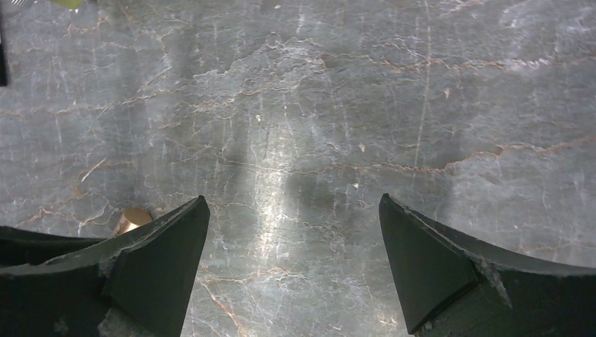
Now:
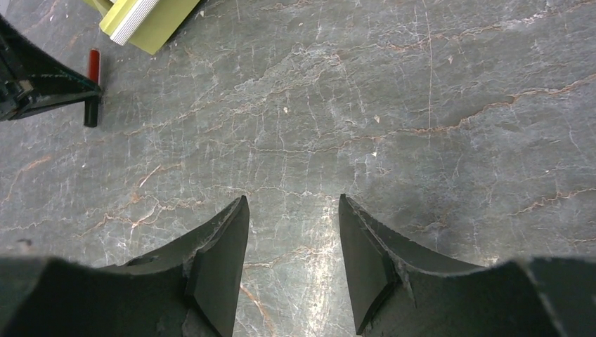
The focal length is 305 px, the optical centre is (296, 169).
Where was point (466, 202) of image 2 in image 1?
hidden
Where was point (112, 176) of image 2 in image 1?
[42, 163]
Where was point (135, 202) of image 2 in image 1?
[78, 198]
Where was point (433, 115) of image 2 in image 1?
[421, 154]
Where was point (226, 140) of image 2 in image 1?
[187, 143]
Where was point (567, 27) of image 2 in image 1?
[567, 81]
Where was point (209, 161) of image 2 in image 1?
[168, 164]
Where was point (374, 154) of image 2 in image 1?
[356, 185]
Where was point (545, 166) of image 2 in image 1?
[515, 222]
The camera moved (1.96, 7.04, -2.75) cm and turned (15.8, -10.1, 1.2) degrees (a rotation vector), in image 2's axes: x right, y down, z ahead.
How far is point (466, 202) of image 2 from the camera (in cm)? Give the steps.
In image 1: hidden, so can't triangulate
Estimated depth ≈ 17.3 cm
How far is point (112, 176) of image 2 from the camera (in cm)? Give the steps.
In image 1: (42, 163)
Lens distortion: small
Without the rotation = (42, 163) rotated by (-15.8, 10.1, -1.2) degrees = (117, 249)
Shift in y = 249 - 176 = 73 px
Pixels from centre = 249 - 169 = 80 px
Depth = (focal length · move down - pixels from centre · move ahead) / shift = (305 · 7.04 - 80 · (-2.75)) / 73 = (2147.2 - (-220)) / 73 = 2367.2 / 73 = 32.4 cm
